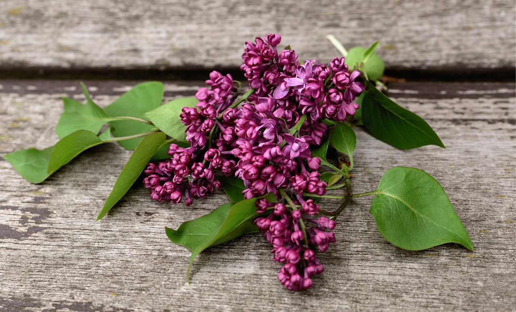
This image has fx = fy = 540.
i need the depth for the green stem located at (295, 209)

Maybe 24.4 centimeters.

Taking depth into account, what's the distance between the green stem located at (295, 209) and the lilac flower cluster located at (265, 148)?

I get 3.1 centimeters.

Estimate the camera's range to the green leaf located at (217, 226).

Somewhere near 26.8 centimeters.

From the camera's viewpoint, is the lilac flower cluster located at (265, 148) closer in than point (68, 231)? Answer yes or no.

Yes.

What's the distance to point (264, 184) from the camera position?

24.5 centimeters, roughly.

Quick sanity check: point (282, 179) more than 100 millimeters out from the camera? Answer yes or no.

Yes.

